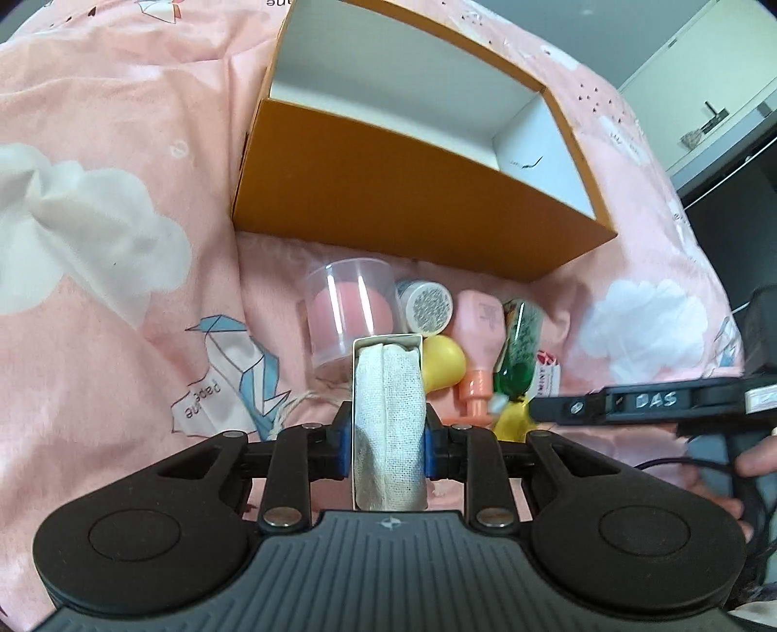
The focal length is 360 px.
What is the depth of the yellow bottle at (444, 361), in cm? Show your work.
True span ≈ 3.8 cm
Opposite edges: (444, 335), (444, 389)
Apparent span = 389 - 335 = 54 px
Depth = focal length * true span / apparent span = 360 * 3.8 / 54 = 25.3 cm
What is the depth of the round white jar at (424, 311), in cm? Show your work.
True span ≈ 3.9 cm
Opposite edges: (424, 280), (424, 335)
Apparent span = 335 - 280 = 55 px
Depth = focal length * true span / apparent span = 360 * 3.9 / 55 = 25.5 cm
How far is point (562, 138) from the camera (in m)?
0.32
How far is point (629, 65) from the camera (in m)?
1.68
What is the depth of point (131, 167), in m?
0.15
